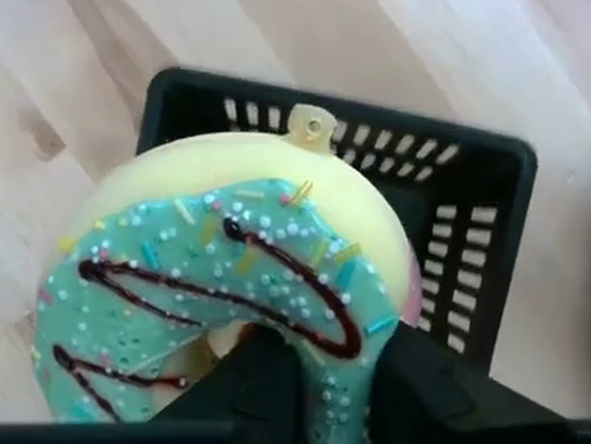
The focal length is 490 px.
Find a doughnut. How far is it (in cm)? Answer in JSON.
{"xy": [233, 234], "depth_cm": 7.6}
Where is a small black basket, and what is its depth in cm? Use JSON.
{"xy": [450, 170], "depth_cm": 16.5}
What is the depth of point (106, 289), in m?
0.084
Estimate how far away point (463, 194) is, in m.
0.166
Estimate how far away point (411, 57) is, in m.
0.190
